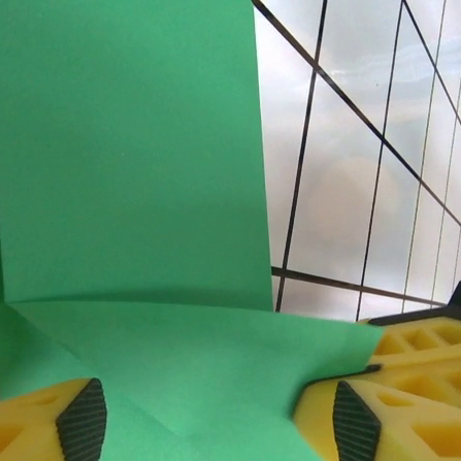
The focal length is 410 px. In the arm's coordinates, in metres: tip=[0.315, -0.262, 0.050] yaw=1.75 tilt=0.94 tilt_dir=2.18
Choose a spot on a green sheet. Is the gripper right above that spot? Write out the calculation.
Green sheet: pixel (118, 134)
Spot straight below the gripper: (151, 372)
Error right in the picture ≈ 0.004 m
Error up in the picture ≈ 0.064 m
Picture right, in the arm's axes = (cos(yaw), sin(yaw)) = (cos(1.75), sin(1.75)) = (-0.178, 0.984)
Picture up, in the arm's axes = (-sin(yaw), cos(yaw)) = (-0.984, -0.178)
Move = error right × picture right + error up × picture up = 0.004 × (-0.178, 0.984) + 0.064 × (-0.984, -0.178) = (-0.064, -0.007) m
New position = tip + move = (0.315, -0.262) + (-0.064, -0.007) = (0.251, -0.269) m
Distance to move = √((-0.064)² + (-0.007)²) = 0.064 m
Lined up (within 0.02 m)? 0.064 ≥ 0.02, so no
